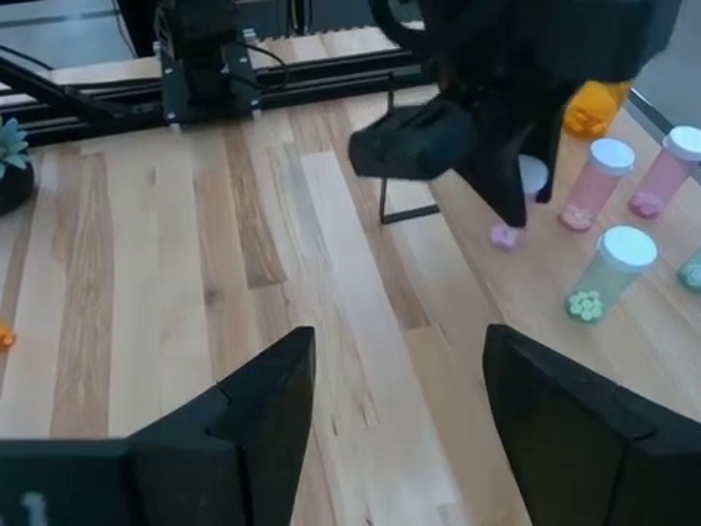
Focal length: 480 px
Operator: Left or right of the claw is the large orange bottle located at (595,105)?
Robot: right
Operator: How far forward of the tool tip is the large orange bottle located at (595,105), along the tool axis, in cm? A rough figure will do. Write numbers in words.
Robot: thirty centimetres
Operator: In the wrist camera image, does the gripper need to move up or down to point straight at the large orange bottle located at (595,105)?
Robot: up
